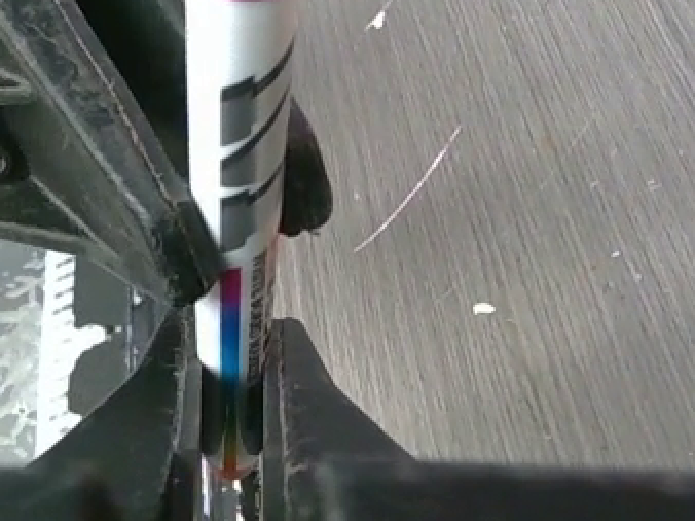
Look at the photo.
Determine whether the point at <70, 190> or the point at <638, 396> is closer to the camera. Tell me briefly. -> The point at <70, 190>, by the look of it.
Farther one, the point at <159, 272> or the point at <490, 449>? Tell me briefly. -> The more distant is the point at <490, 449>.
what depth is the point at <519, 289> at
Tell me briefly. -> I'd estimate 0.355 m.
Distance of the point at <93, 223> from the lens? Tell me briefly. -> It's roughly 0.111 m from the lens.
Measure the point at <490, 449> to the point at <519, 289>, straight line. Tell me briefly. -> Estimated: 0.069 m.
Please verify whether the lens is less than 0.2 m from the point at <632, 95>. -> nope
